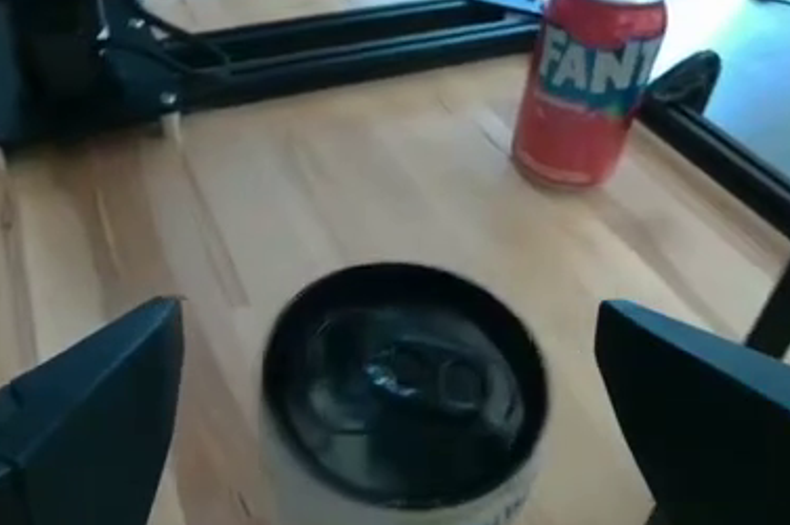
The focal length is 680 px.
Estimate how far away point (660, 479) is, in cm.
8.9
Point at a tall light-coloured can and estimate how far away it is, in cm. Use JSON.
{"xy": [383, 473], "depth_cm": 11.6}
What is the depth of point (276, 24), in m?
0.526
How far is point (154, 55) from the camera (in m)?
0.453
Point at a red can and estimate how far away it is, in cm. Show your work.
Position in the image: (604, 30)
Edges: (532, 56), (644, 93)
Span in the image = √((644 - 532)² + (93 - 56)²) = 118 px
Real span ≈ 6.4 cm
Distance = focal length · real span / span in the image = 680 · 6.4 / 118 = 36.9 cm
